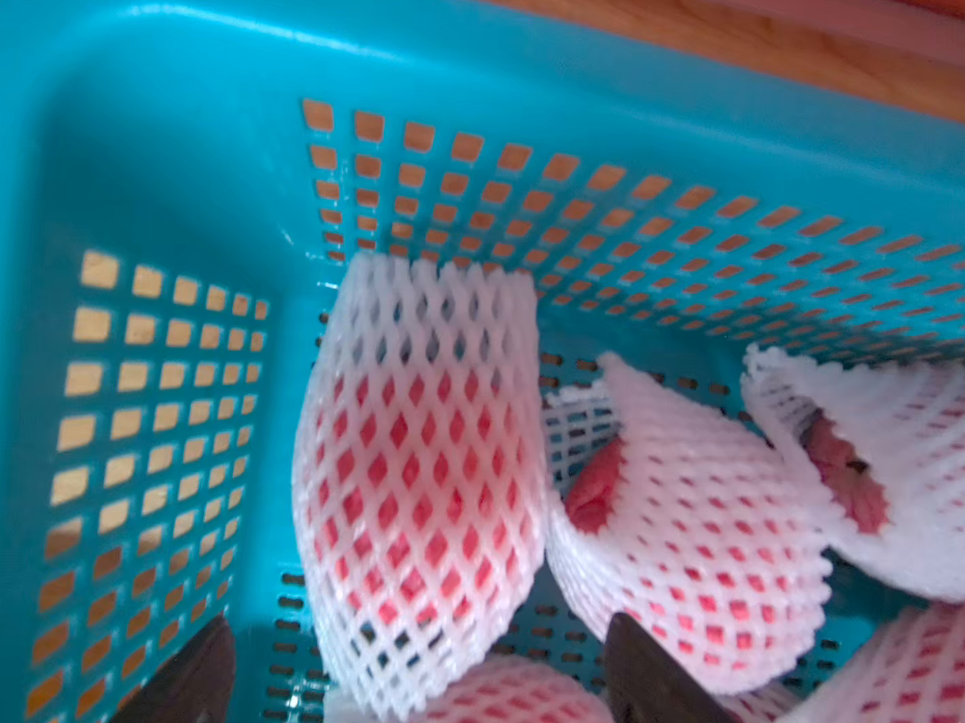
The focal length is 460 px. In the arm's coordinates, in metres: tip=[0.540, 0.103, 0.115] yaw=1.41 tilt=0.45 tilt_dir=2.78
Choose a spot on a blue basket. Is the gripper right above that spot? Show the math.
Blue basket: at (193, 140)
Spot straight below the gripper: (417, 594)
Gap right in the picture ≈ -0.051 m
Gap up in the picture ≈ 0.099 m
Picture right, in the arm's axes = (cos(yaw), sin(yaw)) = (cos(1.41), sin(1.41)) = (0.160, 0.987)
Picture up, in the arm's axes = (-sin(yaw), cos(yaw)) = (-0.987, 0.160)
Move = gap right × picture right + gap up × picture up = -0.051 × (0.160, 0.987) + 0.099 × (-0.987, 0.160) = (-0.106, -0.034) m
Target = tip + move = (0.540, 0.103) + (-0.106, -0.034) = (0.434, 0.069) m
Length of the move = √((-0.106)² + (-0.034)²) = 0.111 m
Lined up (within 0.02 m)? 0.111 ≥ 0.02, so no
